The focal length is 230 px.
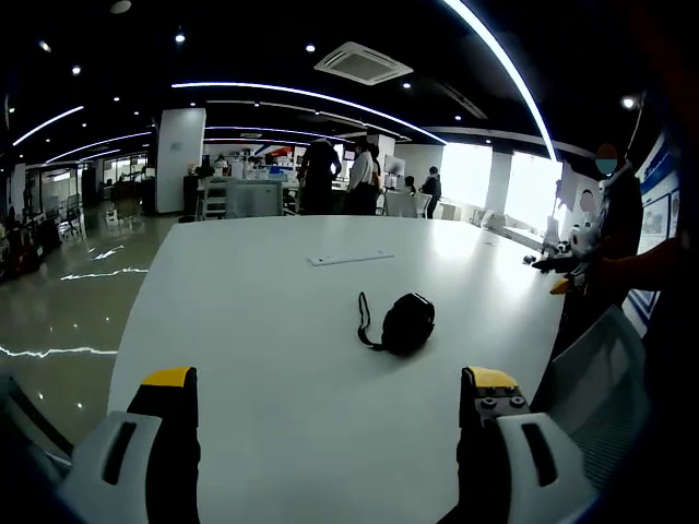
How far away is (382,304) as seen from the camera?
0.452 m

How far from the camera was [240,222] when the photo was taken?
36.70 inches

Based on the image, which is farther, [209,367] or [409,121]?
[409,121]

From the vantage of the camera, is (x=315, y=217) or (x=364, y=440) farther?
(x=315, y=217)

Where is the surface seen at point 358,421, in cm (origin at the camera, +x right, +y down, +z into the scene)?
(2.3, 18.0, 21.2)

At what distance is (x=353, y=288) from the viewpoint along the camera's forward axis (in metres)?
0.501

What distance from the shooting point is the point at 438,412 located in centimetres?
22.2

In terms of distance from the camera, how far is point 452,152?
5.394 m

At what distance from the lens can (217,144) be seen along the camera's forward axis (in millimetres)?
5235

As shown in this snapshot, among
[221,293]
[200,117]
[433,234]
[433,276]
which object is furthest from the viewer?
[200,117]

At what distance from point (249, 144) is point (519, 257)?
664.8 cm

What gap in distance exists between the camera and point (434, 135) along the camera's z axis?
17.120ft

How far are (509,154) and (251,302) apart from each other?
19.942ft

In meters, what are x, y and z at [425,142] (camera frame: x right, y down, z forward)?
(2.642, -3.642, 5.875)

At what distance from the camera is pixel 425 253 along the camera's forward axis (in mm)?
776

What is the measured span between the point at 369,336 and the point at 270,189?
1.495 metres

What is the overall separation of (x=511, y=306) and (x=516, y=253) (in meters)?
0.752

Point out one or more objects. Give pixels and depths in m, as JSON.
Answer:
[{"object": "tape measure", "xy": [406, 323], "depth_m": 0.321}]
